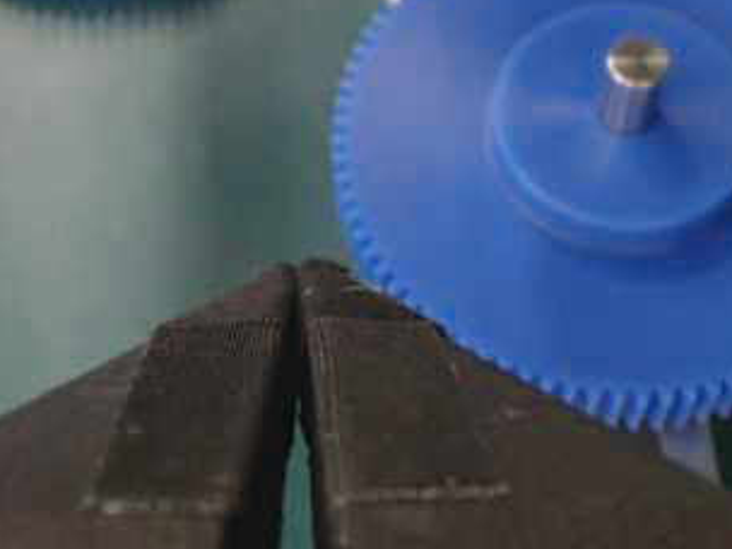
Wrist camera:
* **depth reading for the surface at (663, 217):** 0.307 metres.
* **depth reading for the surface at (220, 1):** 0.408 metres.
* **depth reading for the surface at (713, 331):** 0.308 metres.
